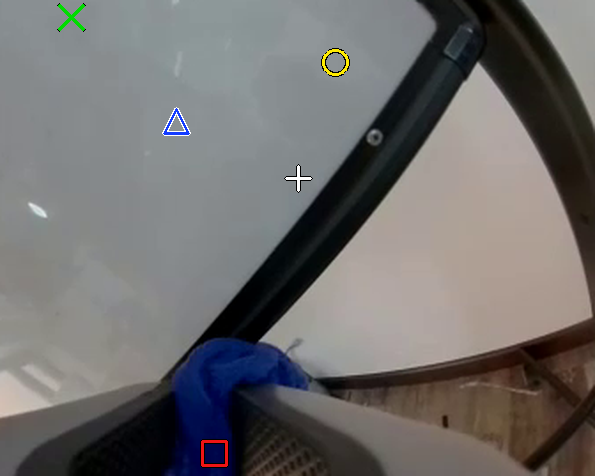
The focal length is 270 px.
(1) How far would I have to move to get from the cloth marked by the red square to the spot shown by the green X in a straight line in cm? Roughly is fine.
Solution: 17
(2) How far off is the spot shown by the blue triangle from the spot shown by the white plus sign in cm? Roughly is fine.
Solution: 5
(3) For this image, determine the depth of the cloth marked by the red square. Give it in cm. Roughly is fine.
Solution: 7
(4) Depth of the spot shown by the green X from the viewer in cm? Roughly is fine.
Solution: 6
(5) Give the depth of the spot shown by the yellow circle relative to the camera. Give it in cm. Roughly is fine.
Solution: 9
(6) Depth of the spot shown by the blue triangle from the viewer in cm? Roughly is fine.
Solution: 8
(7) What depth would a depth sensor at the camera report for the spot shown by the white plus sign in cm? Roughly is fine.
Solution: 9
